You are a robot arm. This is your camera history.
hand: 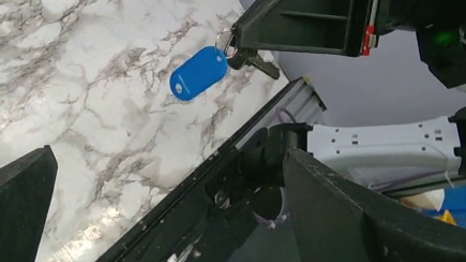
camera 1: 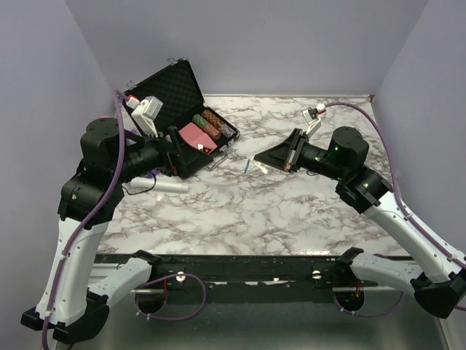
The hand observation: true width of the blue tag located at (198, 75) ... 0.9 inches
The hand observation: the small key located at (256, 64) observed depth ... 10.8 inches
